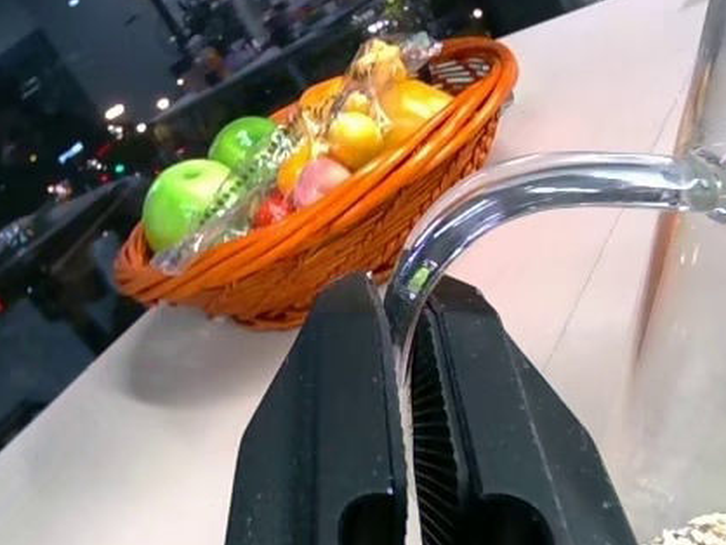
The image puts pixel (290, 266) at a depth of 34 cm.
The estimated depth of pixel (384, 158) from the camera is 32 cm.
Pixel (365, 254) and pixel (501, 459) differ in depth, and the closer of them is pixel (501, 459).
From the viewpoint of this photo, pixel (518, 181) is 8 cm away.
